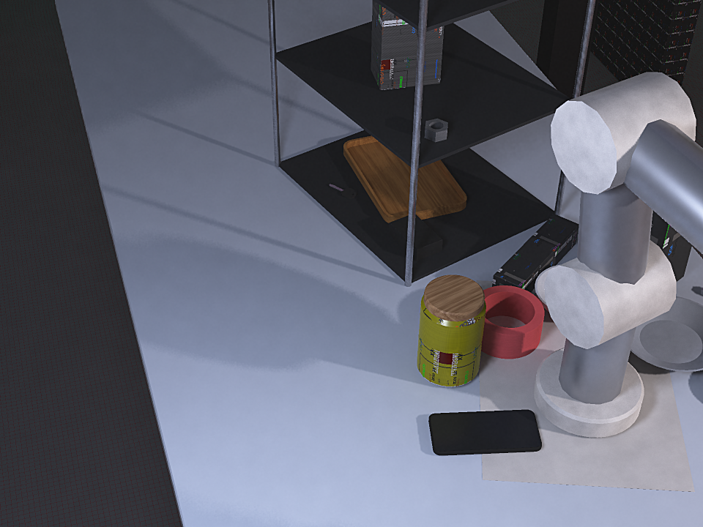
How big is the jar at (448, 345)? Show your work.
True size ≈ 15.4 cm
Endpoints: (444, 385), (457, 275)
Size in pixels = √((457 − 444)² + (385 − 275)²) = 111 px
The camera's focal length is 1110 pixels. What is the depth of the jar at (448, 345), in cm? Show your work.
Distance = focal length × true size ÷ size in pixels = 1110 × 15.4 ÷ 111 = 154.0 cm
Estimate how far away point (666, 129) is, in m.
1.212
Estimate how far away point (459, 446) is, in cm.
144.4
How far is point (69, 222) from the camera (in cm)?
323.8
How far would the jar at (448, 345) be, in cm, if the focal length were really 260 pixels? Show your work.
Distance = focal length × true size ÷ size in pixels = 260 × 15.4 ÷ 111 = 36.1 cm
